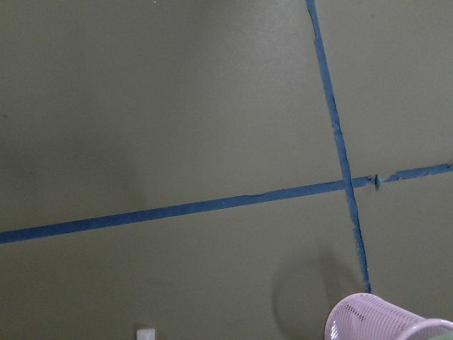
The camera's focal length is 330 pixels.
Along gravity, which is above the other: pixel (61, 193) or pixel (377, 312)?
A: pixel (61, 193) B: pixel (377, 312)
B
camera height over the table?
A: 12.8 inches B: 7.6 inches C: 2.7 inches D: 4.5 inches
A
